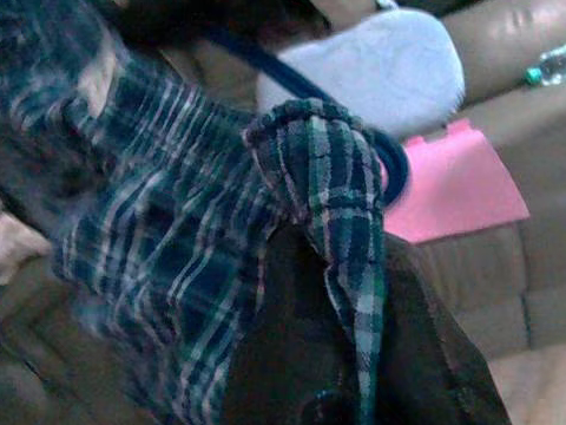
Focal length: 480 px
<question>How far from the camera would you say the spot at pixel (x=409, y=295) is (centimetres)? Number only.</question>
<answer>6.5</answer>
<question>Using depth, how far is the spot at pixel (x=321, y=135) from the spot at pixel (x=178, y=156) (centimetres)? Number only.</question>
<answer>8.1</answer>
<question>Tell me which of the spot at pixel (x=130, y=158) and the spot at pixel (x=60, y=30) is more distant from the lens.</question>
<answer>spot at pixel (x=60, y=30)</answer>
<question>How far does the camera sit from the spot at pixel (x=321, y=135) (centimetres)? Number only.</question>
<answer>7.6</answer>
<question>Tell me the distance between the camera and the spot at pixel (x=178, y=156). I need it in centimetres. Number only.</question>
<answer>14.8</answer>
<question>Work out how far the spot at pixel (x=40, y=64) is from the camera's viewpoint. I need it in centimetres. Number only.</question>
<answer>20.4</answer>
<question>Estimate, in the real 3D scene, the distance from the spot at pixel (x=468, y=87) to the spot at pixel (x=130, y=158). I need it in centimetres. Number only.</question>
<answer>109.1</answer>
